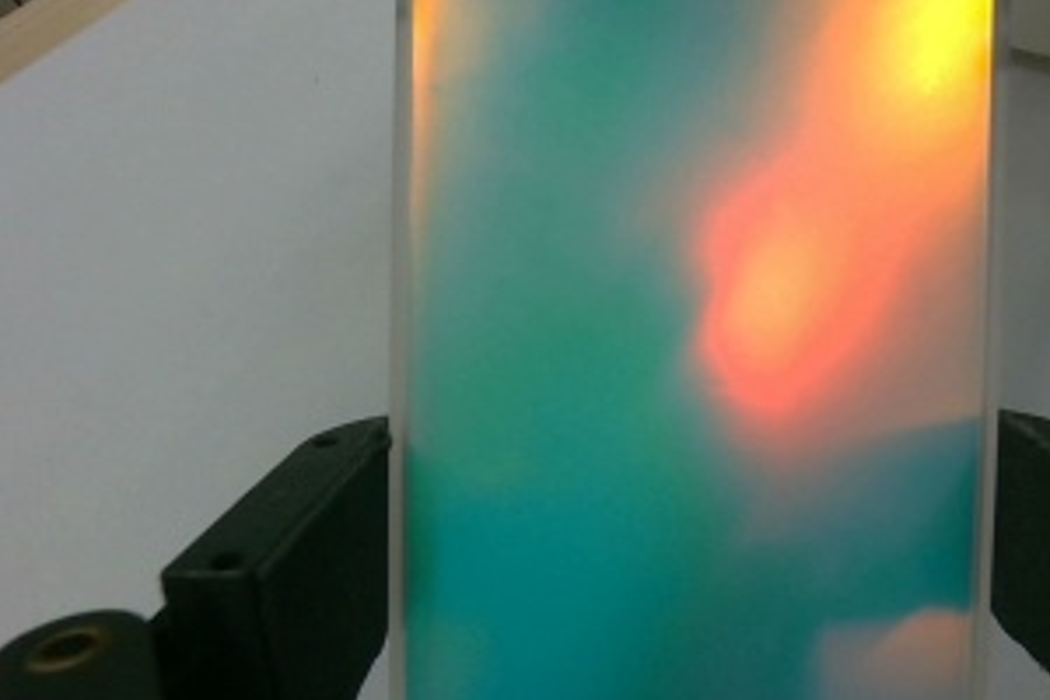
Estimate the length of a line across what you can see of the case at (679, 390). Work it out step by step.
True size ≈ 7.1 cm
Edges: (400, 390), (988, 390)
Size in pixels = 988 − 400 = 588 px
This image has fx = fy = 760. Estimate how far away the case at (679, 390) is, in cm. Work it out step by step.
Depth = focal length × true size / size in pixels = 760 × 7.1 / 588 = 9.2 cm
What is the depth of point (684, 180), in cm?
8.9
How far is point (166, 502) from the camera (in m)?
0.20
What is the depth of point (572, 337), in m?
0.09
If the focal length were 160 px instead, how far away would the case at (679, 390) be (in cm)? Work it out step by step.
Depth = focal length × true size / size in pixels = 160 × 7.1 / 588 = 1.9 cm
